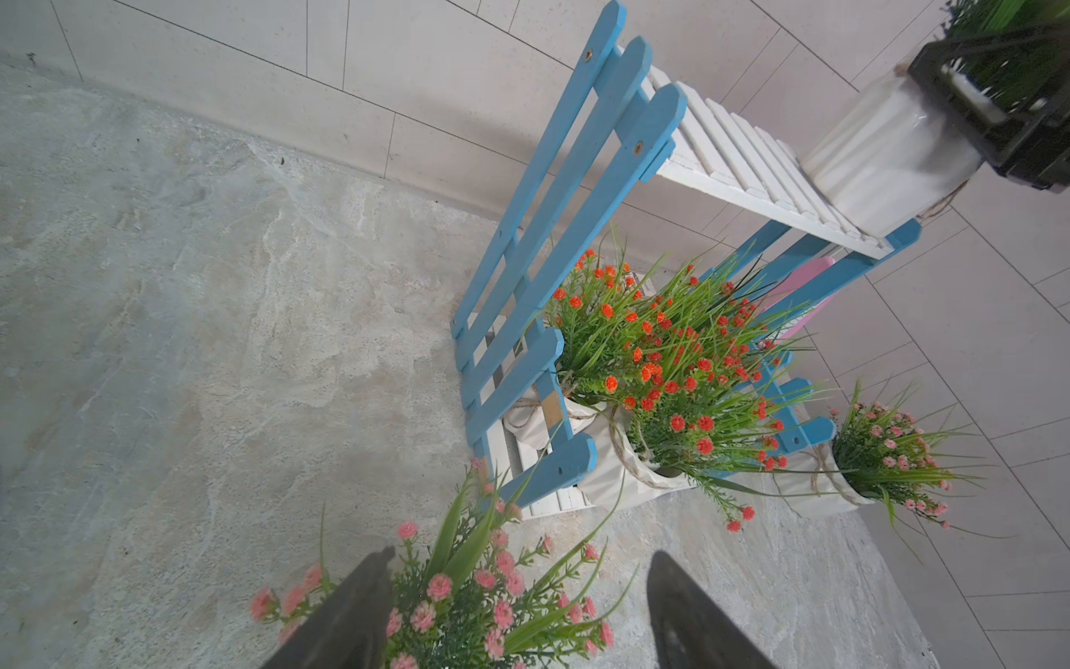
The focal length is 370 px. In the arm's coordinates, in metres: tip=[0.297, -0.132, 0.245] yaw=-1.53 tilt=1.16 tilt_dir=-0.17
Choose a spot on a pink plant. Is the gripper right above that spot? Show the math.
Pink plant: pixel (440, 586)
Spot straight below the gripper: (430, 595)
Gap right in the image ≈ 0.004 m
Gap up in the image ≈ 0.004 m
Image right, in the arm's axes = (cos(yaw), sin(yaw)) = (cos(-1.53), sin(-1.53)) = (0.041, -0.999)
Image up, in the arm's axes = (-sin(yaw), cos(yaw)) = (0.999, 0.041)
Move = gap right × image right + gap up × image up = 0.004 × (0.041, -0.999) + 0.004 × (0.999, 0.041) = (0.004, -0.004) m
New position = tip + move = (0.297, -0.132) + (0.004, -0.004) = (0.301, -0.136) m
Length of the move = √(0.004² + (-0.004)²) = 0.006 m
Lined up (within 0.02 m)? 0.006 < 0.02, so yes
